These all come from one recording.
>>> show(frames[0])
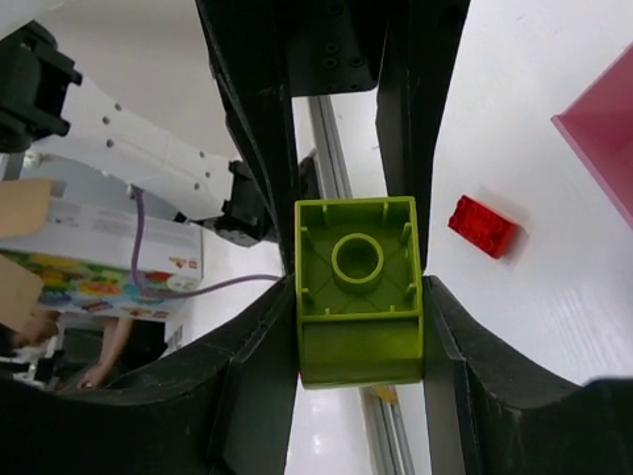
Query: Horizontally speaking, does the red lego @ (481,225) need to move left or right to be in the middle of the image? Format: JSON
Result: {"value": "left"}
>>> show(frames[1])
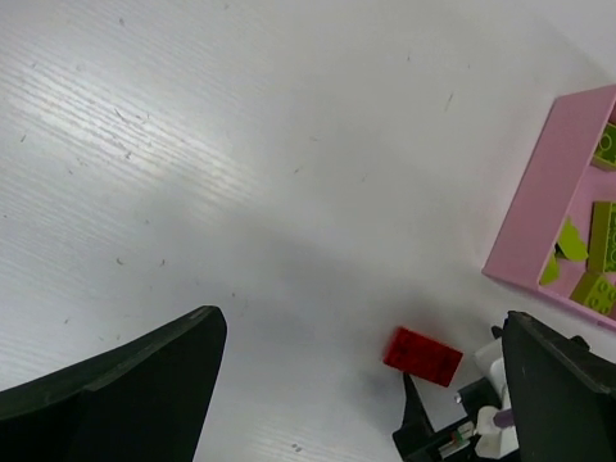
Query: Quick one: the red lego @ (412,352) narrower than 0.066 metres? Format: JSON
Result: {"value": true}
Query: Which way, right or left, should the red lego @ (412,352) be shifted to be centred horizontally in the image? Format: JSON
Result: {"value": "left"}
